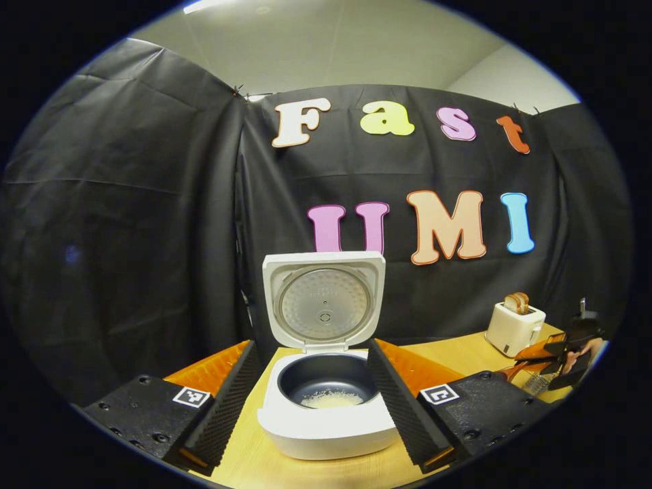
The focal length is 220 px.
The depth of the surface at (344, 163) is 86.0cm.
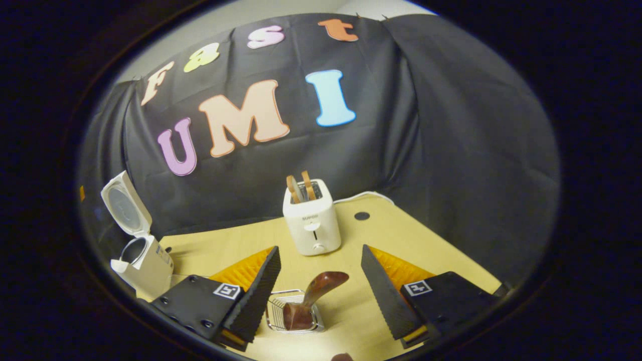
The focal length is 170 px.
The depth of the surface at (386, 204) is 56.2cm.
